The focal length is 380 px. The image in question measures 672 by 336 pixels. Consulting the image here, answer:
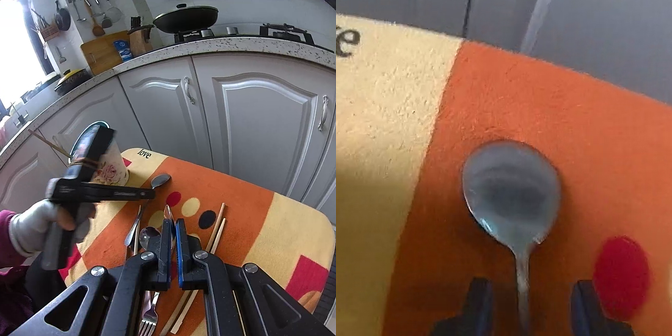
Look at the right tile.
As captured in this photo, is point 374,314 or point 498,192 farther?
point 498,192

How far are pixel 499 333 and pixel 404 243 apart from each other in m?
0.049

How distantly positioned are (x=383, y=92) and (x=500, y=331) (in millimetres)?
113

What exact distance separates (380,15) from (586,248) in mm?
521

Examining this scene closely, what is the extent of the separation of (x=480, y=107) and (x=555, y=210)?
0.188 ft

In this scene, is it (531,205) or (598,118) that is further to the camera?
(598,118)

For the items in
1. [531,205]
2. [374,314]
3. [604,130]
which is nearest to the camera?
[374,314]

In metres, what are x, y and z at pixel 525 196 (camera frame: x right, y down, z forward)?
(0.008, 0.011, 0.146)

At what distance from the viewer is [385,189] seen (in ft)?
0.473

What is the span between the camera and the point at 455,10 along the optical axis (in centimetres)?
49.9

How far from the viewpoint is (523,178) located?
0.491 feet

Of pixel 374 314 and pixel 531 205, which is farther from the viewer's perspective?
pixel 531 205

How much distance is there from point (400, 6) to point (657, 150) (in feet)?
1.526

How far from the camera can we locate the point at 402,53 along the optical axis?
173mm

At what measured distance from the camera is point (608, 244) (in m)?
0.151

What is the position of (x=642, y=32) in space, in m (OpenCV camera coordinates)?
(0.180, -0.183, 0.452)

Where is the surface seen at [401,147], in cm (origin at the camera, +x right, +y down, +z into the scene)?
(-4.3, -0.9, 15.3)

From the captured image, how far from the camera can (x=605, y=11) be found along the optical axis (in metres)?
0.441

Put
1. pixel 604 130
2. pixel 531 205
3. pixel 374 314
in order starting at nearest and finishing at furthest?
pixel 374 314 < pixel 531 205 < pixel 604 130

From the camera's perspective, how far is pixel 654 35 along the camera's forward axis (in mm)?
451

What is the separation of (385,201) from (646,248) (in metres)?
0.111

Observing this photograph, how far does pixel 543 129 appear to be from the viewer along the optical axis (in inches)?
6.64

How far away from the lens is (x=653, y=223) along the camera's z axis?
0.159m
